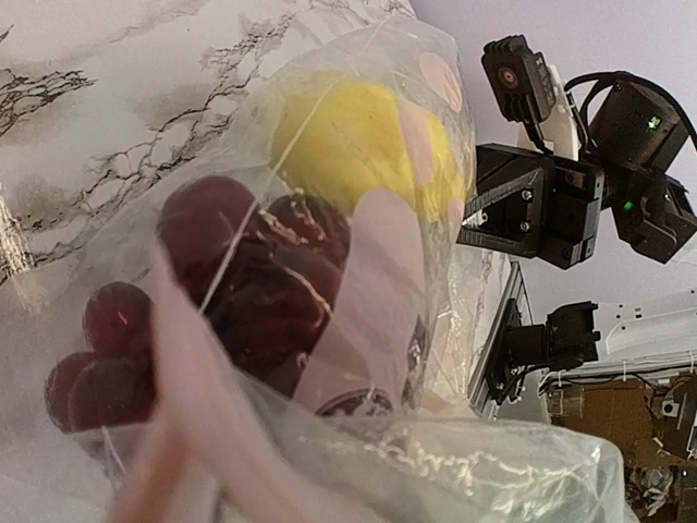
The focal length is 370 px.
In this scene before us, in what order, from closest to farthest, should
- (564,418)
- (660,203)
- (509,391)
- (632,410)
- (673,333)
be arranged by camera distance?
(660,203) → (673,333) → (509,391) → (564,418) → (632,410)

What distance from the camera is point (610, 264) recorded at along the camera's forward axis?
1.940 feet

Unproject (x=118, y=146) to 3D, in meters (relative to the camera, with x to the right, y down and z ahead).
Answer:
(-0.115, -0.059, 0.146)

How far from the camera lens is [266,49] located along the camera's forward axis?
0.234 meters

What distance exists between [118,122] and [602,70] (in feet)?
2.135

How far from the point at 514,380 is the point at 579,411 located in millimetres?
416

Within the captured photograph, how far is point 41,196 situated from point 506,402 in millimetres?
597

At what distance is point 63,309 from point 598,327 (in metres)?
0.538

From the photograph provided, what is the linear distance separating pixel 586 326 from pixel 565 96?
35.3 centimetres

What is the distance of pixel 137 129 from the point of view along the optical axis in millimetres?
155

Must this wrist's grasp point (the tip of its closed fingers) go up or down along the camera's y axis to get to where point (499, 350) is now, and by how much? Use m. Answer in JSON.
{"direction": "down", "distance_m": 0.063}

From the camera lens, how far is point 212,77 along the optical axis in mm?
195

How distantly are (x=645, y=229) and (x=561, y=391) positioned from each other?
657 mm

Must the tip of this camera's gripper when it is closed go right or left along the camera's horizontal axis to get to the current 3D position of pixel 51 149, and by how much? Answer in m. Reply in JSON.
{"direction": "left", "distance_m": 0.136}

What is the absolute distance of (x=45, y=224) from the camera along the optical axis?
0.116 metres

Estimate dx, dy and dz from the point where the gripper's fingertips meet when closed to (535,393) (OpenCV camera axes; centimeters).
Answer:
(37.8, 21.0, 59.0)

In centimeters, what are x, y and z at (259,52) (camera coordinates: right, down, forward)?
(-6.9, -15.6, 22.8)

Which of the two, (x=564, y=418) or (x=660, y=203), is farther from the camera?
(x=564, y=418)

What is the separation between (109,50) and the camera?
14.1cm

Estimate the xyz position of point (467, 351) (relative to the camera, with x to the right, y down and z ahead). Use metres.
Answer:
(0.135, 0.099, 0.420)

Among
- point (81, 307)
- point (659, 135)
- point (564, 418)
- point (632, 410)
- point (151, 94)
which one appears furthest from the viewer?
point (632, 410)

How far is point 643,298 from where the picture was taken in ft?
1.902

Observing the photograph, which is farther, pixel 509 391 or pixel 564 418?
pixel 564 418

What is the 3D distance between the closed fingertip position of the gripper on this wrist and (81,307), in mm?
126

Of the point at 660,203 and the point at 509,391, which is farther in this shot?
the point at 509,391

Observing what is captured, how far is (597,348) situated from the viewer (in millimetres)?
415

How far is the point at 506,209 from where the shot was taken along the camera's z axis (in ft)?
0.725
